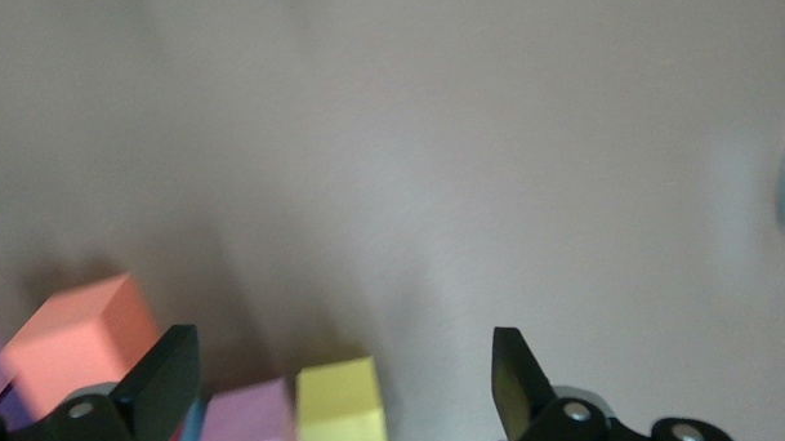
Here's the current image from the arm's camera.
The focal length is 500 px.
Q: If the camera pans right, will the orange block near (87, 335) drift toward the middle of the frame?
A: no
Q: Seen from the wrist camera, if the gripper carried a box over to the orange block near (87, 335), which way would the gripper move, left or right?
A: left
